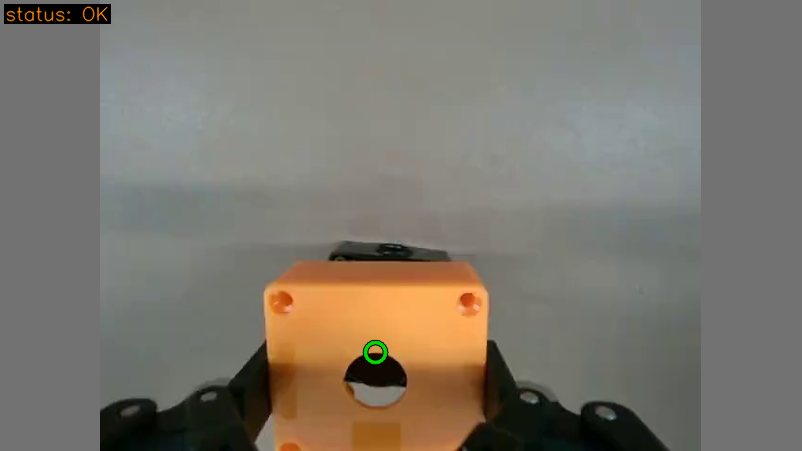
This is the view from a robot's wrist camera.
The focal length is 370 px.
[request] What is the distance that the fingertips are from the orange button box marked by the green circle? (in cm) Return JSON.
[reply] {"answer_cm": 3.3}
